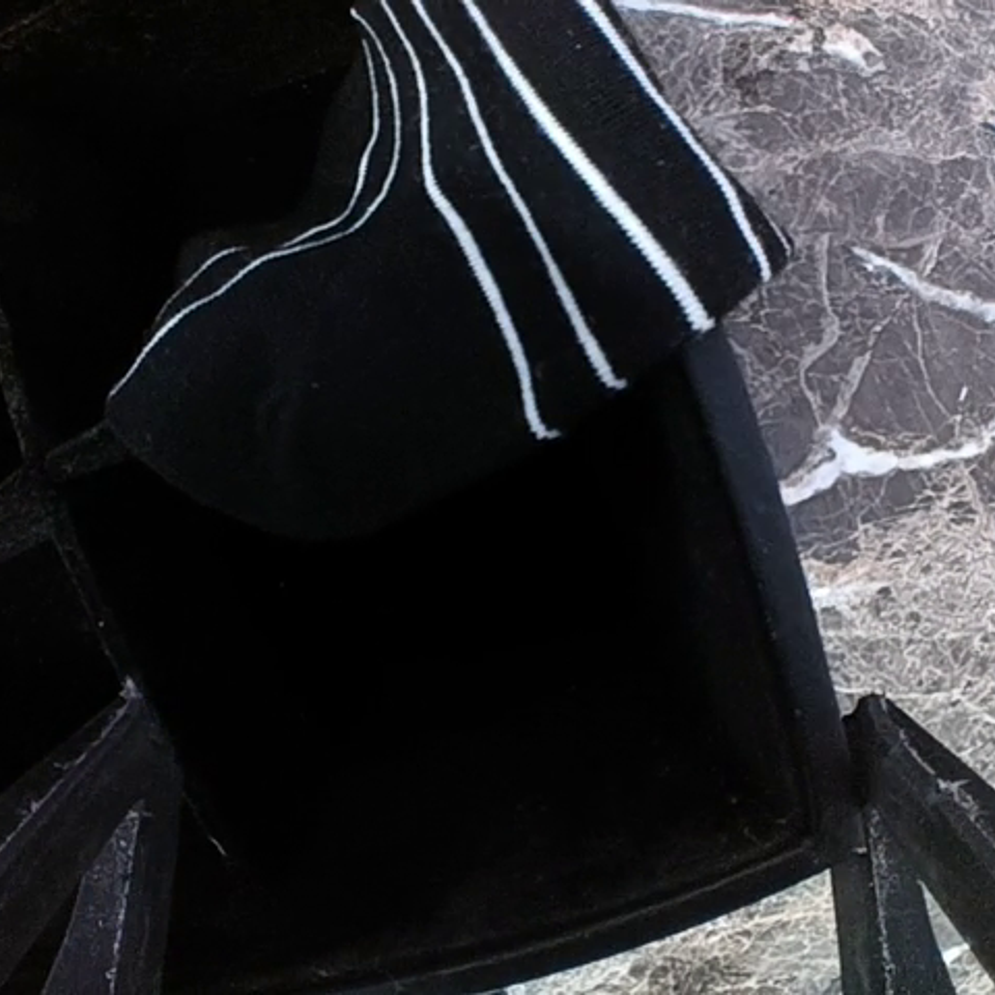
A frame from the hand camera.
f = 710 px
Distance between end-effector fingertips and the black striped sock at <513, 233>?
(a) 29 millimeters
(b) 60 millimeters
b
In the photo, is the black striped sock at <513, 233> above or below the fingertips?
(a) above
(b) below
a
